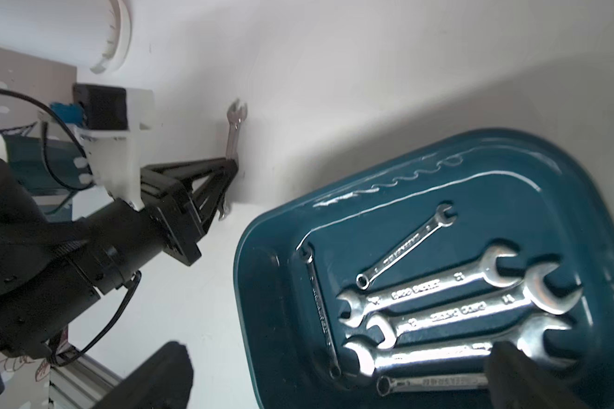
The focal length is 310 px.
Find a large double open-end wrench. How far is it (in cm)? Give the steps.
Position in the image: (528, 292)
Edges: (366, 325), (548, 289)
Size in the image = √((548 − 366)² + (325 − 289)²) = 186 px
Physical size ≈ 13.3 cm
Distance = focal length × physical size / size in the image = 310 × 13.3 / 186 = 22.2 cm
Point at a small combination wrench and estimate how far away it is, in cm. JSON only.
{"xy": [304, 251], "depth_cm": 29.0}
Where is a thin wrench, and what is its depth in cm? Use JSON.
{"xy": [466, 381], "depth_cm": 22.0}
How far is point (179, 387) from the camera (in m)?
0.090
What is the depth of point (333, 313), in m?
0.276
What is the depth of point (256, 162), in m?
0.331
